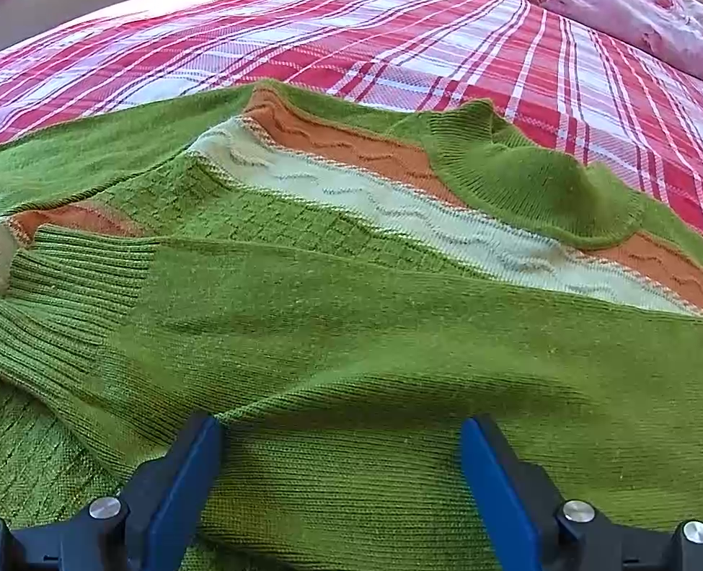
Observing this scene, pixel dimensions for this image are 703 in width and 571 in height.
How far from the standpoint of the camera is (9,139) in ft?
0.788

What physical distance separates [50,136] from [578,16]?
3.697 feet

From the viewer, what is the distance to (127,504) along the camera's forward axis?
2.67 inches

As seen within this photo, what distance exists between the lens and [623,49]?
698 mm

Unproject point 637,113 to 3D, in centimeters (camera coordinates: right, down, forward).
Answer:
(29.7, -18.1, 36.5)

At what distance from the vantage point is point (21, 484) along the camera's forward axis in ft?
0.298

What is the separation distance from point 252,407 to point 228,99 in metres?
0.197

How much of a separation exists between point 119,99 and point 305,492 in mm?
302

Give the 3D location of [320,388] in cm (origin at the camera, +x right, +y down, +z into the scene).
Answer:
(-0.8, 2.7, 11.3)

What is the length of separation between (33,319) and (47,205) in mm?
68

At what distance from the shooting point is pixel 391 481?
102 mm

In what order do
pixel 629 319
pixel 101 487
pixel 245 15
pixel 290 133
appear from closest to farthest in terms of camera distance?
pixel 101 487 < pixel 629 319 < pixel 290 133 < pixel 245 15

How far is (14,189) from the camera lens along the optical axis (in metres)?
0.176

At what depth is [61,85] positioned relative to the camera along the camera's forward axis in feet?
1.029

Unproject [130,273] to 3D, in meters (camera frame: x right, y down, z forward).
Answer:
(-0.078, -0.005, 0.143)

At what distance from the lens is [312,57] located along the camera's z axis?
34.3 centimetres

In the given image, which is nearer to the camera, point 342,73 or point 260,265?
point 260,265

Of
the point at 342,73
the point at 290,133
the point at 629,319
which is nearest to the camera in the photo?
the point at 629,319

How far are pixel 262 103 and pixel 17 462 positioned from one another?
0.213m

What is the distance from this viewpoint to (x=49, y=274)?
140 mm

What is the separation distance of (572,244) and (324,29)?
0.382 m

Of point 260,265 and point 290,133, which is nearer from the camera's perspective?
point 260,265

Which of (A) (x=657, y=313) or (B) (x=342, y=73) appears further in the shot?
(B) (x=342, y=73)
